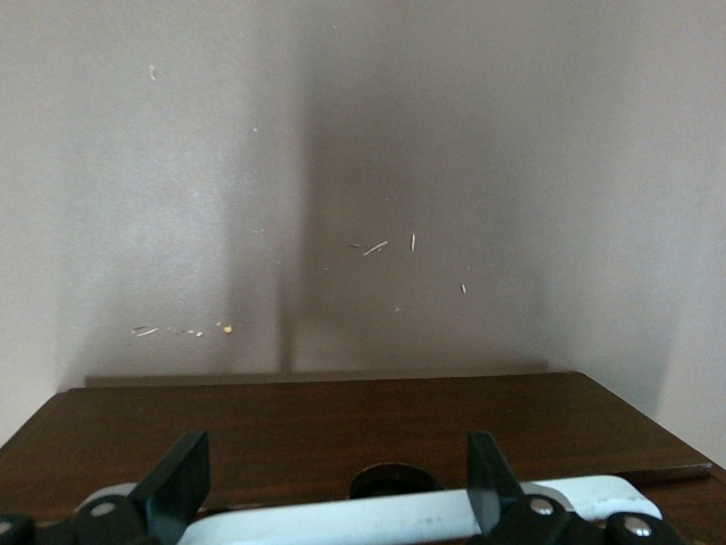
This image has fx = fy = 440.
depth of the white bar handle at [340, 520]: 13.3 cm
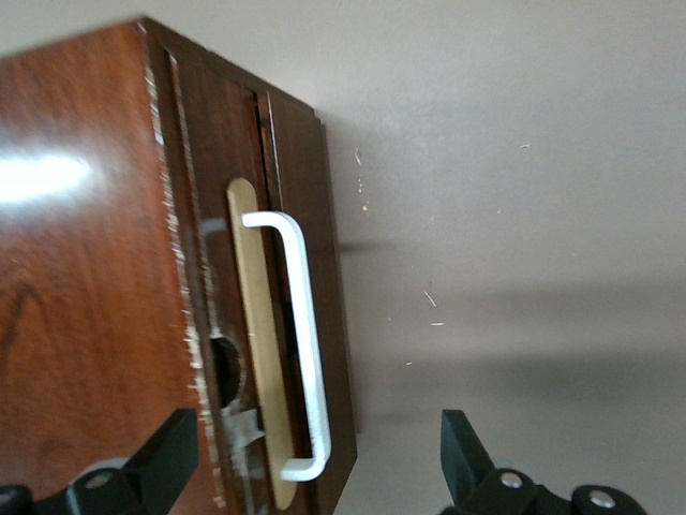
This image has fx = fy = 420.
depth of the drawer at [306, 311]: 23.1 cm
